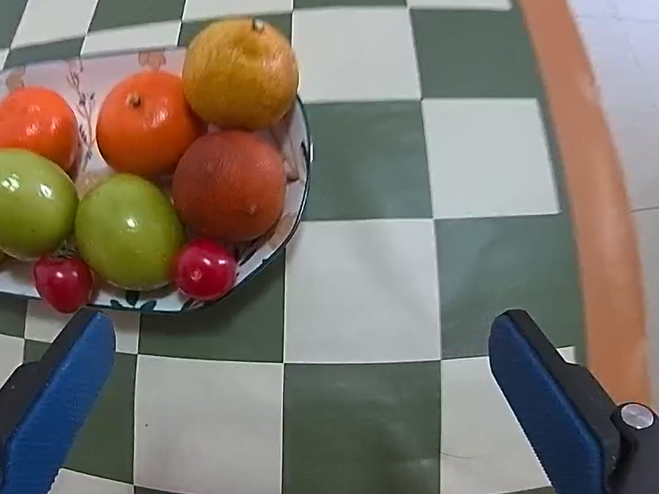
1. How far is the oval patterned plate from where the picture was taken?
29.4cm
2. How far is the glossy red tomato located at [205, 270] from where the picture was taken?
20.5cm
3. Measure the width of the glossy red tomato located at [205, 270] from the image.
2.8cm
